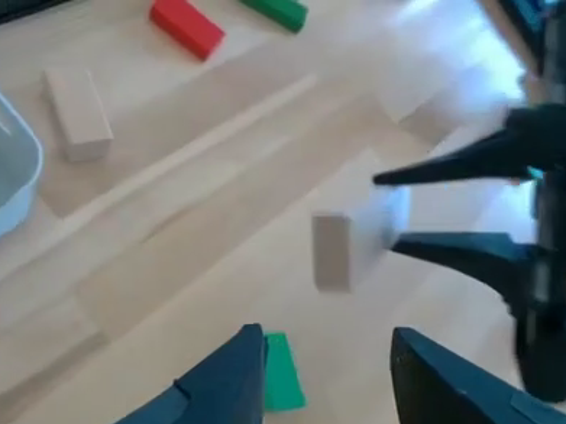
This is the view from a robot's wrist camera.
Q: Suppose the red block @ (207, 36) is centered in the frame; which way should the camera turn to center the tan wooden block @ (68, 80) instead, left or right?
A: Left.
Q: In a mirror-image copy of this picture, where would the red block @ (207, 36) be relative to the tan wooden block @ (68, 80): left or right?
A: Left.
